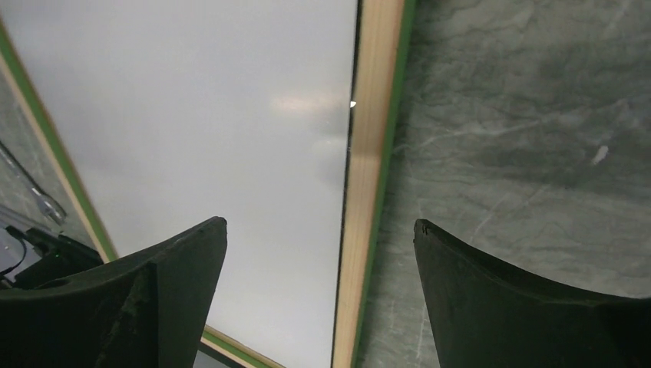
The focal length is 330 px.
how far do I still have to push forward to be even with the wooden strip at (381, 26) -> 4.6 centimetres or so.
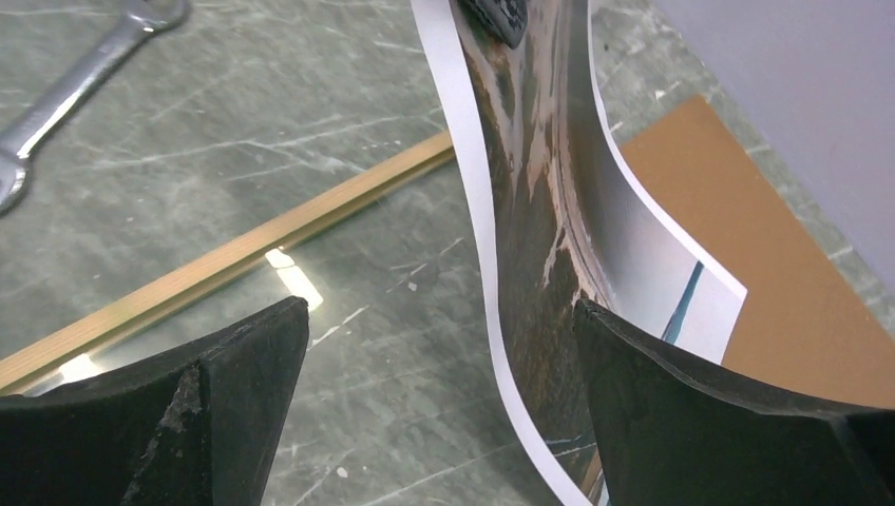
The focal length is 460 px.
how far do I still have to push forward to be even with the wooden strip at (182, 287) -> 9.5 centimetres or so.
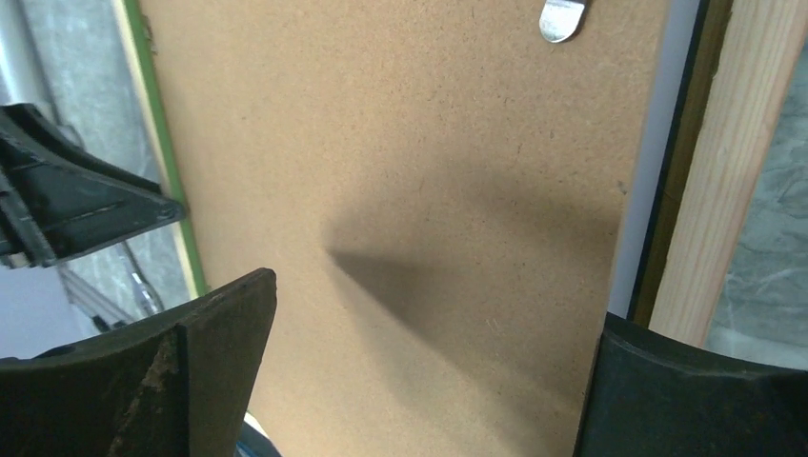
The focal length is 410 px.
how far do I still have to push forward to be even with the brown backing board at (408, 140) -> 3.2 centimetres or so.
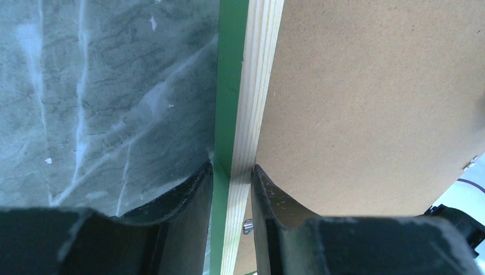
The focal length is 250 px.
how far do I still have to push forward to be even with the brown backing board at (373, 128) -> 4.6 centimetres or so.
